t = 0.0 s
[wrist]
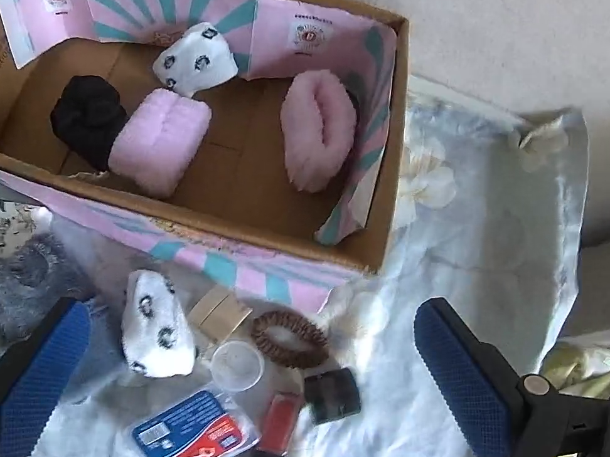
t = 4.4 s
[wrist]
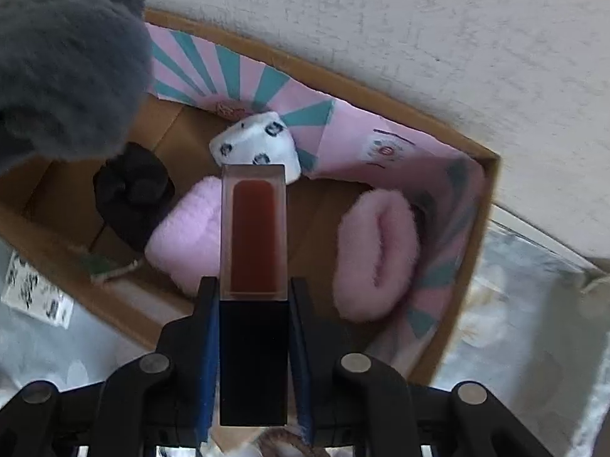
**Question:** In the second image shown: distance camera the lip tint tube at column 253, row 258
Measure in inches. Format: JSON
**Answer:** {"value_in": 4.4}

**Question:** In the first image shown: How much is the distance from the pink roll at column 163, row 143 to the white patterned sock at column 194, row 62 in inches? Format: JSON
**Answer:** {"value_in": 2.5}

